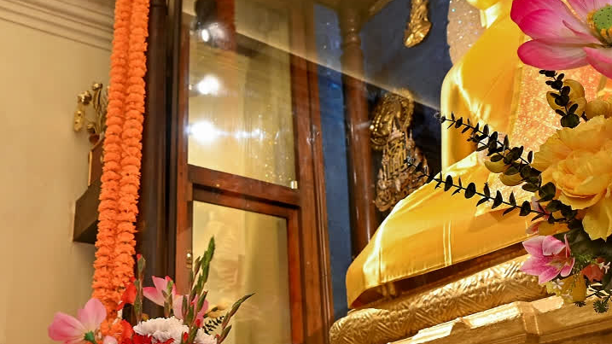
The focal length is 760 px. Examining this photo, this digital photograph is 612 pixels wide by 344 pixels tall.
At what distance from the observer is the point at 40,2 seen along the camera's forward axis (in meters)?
4.34

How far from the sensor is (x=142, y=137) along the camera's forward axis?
11.1 feet

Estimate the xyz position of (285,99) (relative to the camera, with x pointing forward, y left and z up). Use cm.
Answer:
(361, 10, 34)

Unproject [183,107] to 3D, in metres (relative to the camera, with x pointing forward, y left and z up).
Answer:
(3.53, 0.57, 0.30)

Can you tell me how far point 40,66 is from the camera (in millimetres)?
4243

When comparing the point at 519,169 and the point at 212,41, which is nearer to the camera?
the point at 519,169

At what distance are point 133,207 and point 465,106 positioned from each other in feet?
4.65

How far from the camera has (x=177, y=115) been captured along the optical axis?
3.51 m

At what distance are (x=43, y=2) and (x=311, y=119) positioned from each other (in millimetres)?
1918

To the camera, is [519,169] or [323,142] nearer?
[519,169]

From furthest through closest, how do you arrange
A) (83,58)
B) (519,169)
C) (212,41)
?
1. (83,58)
2. (212,41)
3. (519,169)

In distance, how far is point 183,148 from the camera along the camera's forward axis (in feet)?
11.2

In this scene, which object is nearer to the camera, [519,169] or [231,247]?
[519,169]

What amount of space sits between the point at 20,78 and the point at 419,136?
230cm

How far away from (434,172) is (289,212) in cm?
66

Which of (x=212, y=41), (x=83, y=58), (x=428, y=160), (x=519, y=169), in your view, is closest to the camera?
(x=519, y=169)

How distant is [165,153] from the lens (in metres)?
3.39

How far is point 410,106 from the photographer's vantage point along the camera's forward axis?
3.31 metres

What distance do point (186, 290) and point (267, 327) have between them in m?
0.36

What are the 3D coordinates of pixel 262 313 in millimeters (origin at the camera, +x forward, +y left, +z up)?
(3121, 180, -585)

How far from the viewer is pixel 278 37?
368cm

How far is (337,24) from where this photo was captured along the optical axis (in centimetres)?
363

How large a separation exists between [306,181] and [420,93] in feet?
2.04
